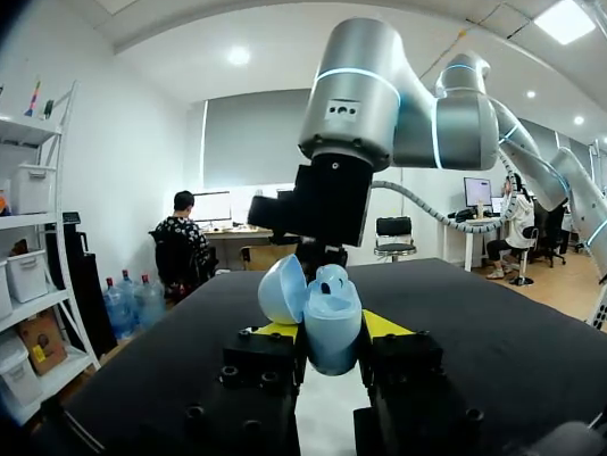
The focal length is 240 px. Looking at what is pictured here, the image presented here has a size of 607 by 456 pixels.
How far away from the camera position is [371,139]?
187 mm

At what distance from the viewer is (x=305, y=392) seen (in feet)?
0.626

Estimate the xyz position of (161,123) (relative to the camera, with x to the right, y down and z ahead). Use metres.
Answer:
(-1.759, -1.231, 2.340)

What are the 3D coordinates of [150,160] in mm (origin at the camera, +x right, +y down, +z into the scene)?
(-1748, -727, 2228)

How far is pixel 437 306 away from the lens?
13.62 inches

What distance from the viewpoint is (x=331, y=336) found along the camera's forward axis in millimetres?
95

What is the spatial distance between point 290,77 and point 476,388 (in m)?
3.031

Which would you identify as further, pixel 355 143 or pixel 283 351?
pixel 355 143

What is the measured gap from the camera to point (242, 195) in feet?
9.495

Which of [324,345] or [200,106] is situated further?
[200,106]

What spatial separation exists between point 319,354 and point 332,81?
22.1 centimetres

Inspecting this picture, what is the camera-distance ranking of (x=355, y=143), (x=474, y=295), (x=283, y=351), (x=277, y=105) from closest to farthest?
(x=283, y=351)
(x=355, y=143)
(x=474, y=295)
(x=277, y=105)

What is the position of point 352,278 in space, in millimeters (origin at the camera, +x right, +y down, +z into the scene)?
(119, 123, 568)

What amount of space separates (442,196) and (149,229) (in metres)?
3.408

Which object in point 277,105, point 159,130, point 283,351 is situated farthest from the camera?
point 277,105

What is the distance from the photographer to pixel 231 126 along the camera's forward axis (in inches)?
112.43

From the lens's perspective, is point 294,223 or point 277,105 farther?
point 277,105

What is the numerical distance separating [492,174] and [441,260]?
9.690ft

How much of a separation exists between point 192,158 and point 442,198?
3.262 meters

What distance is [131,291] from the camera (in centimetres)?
152.5

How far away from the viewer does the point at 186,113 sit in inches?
112.11

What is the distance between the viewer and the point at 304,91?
2774mm

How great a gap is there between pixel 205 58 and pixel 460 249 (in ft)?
11.682
